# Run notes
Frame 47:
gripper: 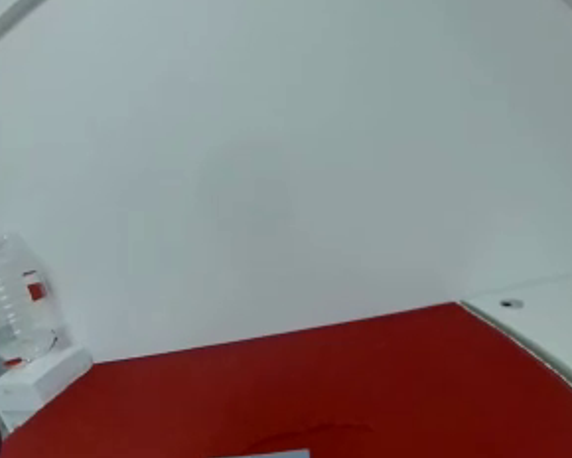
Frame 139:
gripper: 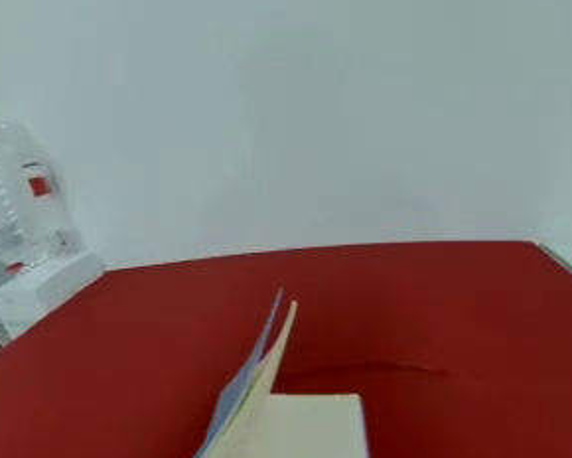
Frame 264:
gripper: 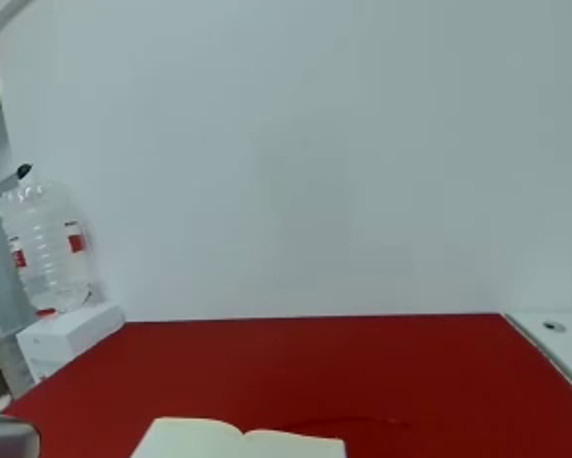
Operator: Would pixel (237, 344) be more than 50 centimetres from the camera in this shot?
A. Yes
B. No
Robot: A
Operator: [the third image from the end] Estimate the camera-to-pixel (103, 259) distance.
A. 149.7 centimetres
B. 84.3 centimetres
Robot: B
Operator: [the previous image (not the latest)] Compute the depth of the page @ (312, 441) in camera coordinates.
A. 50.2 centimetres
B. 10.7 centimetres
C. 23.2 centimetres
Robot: C
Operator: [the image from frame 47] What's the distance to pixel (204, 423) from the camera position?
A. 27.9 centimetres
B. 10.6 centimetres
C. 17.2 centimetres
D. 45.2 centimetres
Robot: D
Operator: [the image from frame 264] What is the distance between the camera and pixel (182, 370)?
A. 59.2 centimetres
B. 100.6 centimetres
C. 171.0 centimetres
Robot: A
